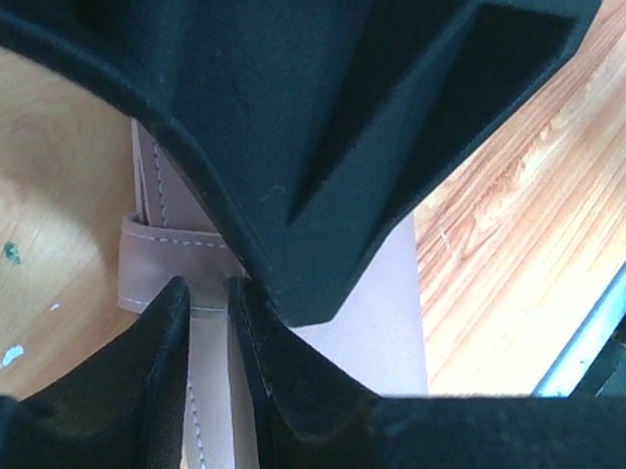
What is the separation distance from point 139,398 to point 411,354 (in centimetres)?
13.1

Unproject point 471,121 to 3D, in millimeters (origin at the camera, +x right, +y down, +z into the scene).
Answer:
(25, -18, 107)

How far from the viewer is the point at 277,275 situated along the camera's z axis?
11.7cm

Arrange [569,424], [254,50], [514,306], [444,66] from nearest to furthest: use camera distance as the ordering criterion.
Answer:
[569,424]
[254,50]
[444,66]
[514,306]

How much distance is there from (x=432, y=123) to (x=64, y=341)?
105mm

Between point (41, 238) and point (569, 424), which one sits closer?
point (569, 424)

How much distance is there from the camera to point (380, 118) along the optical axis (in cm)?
10.0

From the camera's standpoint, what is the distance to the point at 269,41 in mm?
84

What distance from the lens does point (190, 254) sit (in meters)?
0.15

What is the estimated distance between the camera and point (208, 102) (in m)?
0.08

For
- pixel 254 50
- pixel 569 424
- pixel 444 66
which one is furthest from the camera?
pixel 444 66

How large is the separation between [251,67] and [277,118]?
1.1 cm

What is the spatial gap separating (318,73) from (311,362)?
1.63 inches

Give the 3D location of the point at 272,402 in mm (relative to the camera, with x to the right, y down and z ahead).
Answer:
(-5, 20, 77)

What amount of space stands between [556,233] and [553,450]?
20.7 centimetres

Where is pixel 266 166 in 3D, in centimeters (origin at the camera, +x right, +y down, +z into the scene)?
(-0.7, -1.0, 9.9)

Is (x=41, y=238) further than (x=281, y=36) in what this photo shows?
Yes

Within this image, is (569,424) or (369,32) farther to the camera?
(369,32)

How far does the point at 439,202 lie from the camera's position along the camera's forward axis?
0.681 feet

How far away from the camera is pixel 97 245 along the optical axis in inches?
6.27

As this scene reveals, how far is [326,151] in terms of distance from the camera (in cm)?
10.3

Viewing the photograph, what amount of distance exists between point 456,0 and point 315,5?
1.8cm

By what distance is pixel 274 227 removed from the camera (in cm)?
10.9
